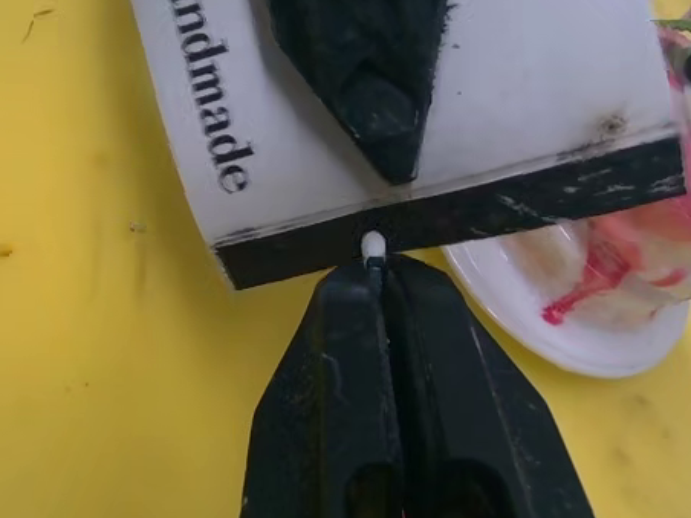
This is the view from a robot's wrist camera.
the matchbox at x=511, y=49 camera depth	4 in
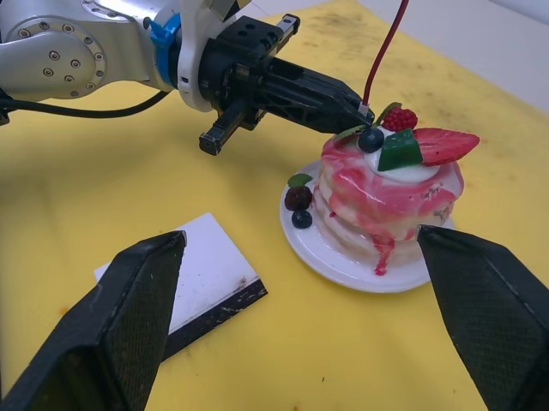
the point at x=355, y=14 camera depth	20 in
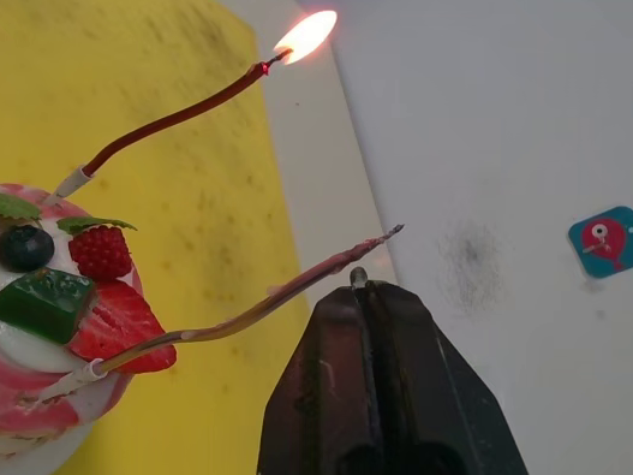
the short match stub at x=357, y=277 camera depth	4 in
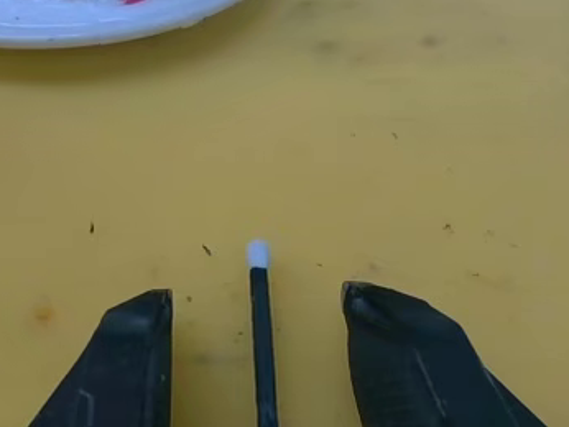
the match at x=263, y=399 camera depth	4 in
